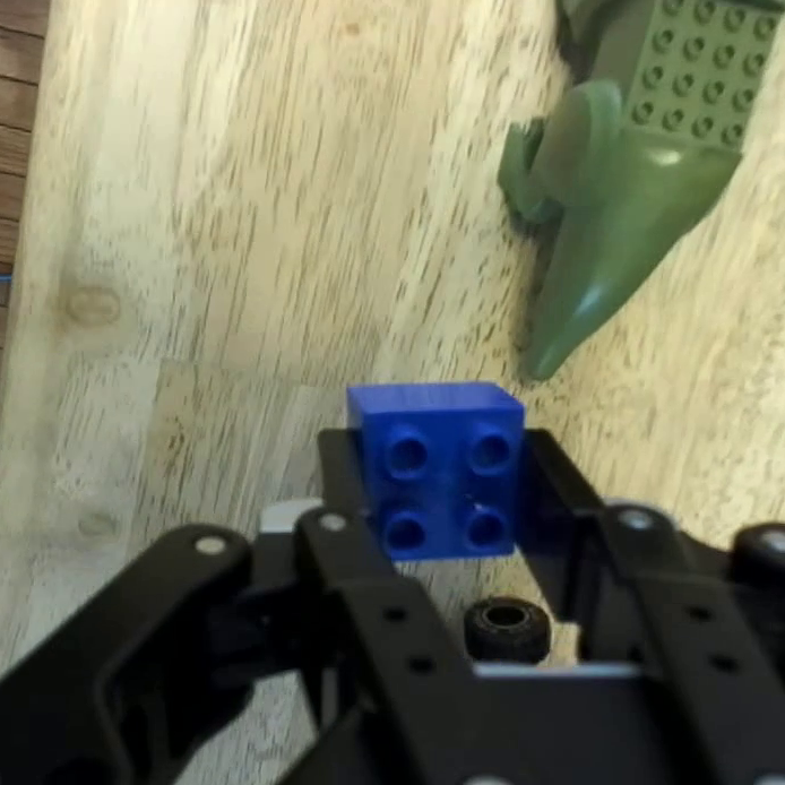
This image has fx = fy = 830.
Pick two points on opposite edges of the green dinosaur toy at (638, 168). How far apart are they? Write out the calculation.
Physical span ≈ 6.3 cm
Edges: (509, 134), (724, 191)
Apparent span = √((724 - 509)² + (191 - 134)²) = 222 px
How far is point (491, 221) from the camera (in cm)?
25.3
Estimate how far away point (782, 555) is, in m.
0.115
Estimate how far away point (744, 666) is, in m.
0.088
